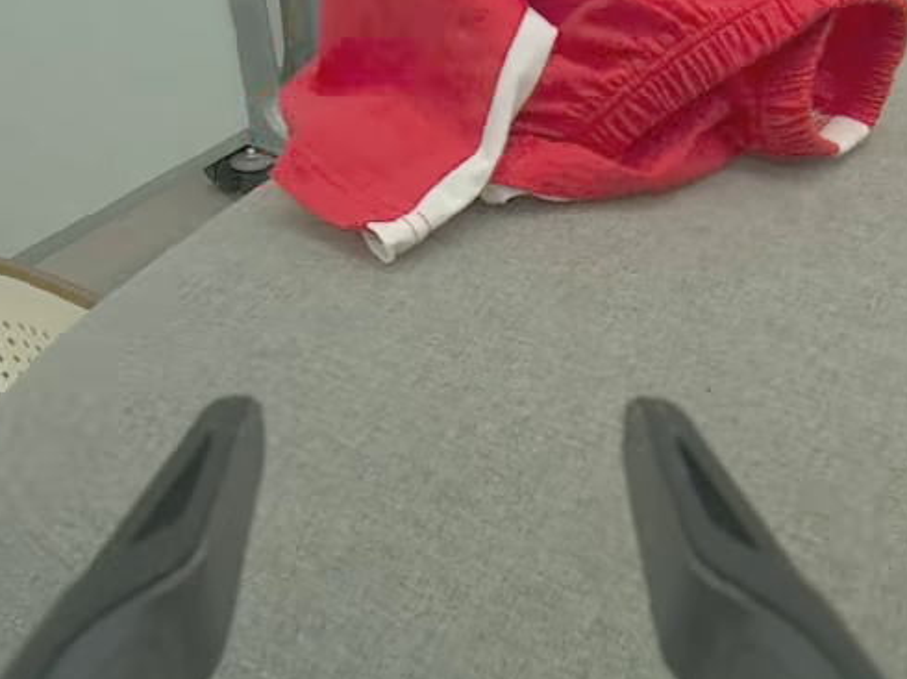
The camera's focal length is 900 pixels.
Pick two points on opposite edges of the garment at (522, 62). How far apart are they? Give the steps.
Physical size ≈ 19.9 cm
Opposite edges: (320, 13), (856, 143)
Apparent size = sqrt((856 - 320)^2 + (143 - 13)^2) = 552 px
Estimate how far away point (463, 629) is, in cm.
20.6
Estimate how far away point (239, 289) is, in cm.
29.6
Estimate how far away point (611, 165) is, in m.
0.298
